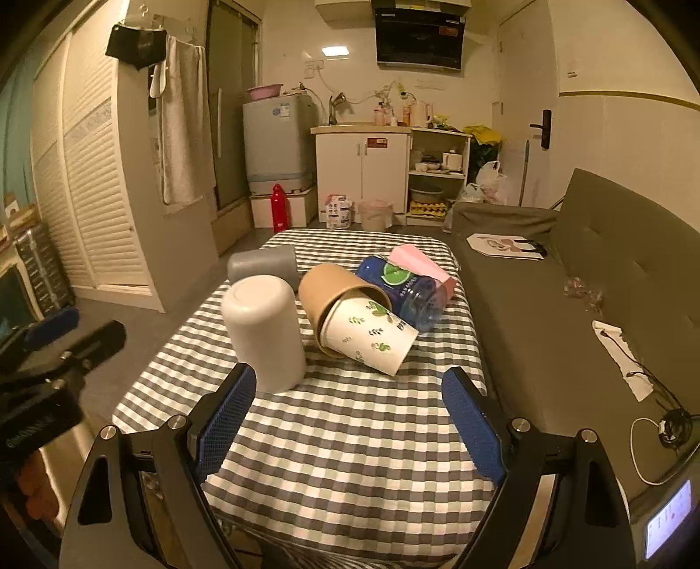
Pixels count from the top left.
Prompt: How far does the camera sit from the brown paper cup at x=337, y=291, in inches? A rough figure will do.
Response: roughly 10 in

Prompt: Given the grey sofa at x=569, y=307 and the leaf-print paper cup at x=372, y=335, return the one farther from the camera.
Response: the grey sofa

Prompt: Quick check: how far is the leaf-print paper cup at x=372, y=335 from the spot at x=380, y=282, in inches? A rough figure will do.
Response: roughly 4 in

Prompt: Is it the case that the pink box at x=422, y=265 lies farther from the camera than the blue bottle at x=405, y=289? Answer yes or no.
Response: yes

Prompt: whats closer to the camera the spot at x=260, y=372 or the spot at x=133, y=217
Response: the spot at x=260, y=372

Prompt: What depth does the camera see the spot at x=234, y=208 at, in inches? A rough figure will do.
Response: roughly 73 in

Prompt: Q: distance between the spot at x=260, y=372 and the grey sofa at x=569, y=307, in inches? A rough figure will do.
Response: roughly 37 in

Prompt: Could you work out the distance between the pink box at x=422, y=265 and the blue bottle at x=405, y=289, in inches? A rough figure will do.
Response: roughly 3 in

